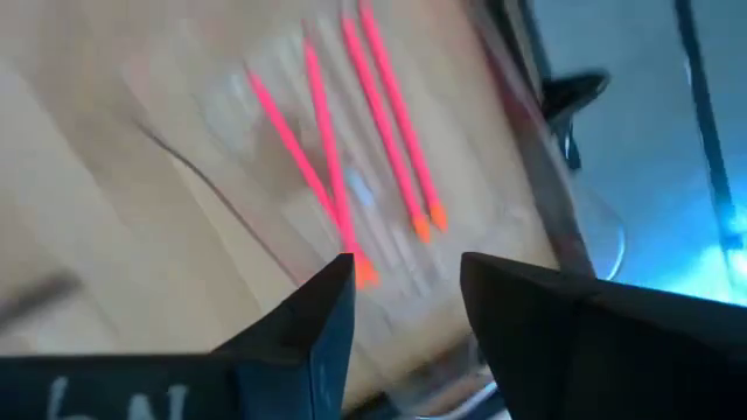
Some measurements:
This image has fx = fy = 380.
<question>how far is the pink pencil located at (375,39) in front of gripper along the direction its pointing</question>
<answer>Around 7.7 inches</answer>
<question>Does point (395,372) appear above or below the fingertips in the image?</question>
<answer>Below</answer>
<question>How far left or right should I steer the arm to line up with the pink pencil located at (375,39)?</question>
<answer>Left 0.4 inches</answer>
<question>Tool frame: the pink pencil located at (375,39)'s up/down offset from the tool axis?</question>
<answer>Up 2.9 inches</answer>
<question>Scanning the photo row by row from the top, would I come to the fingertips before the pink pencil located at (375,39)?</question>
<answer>No</answer>
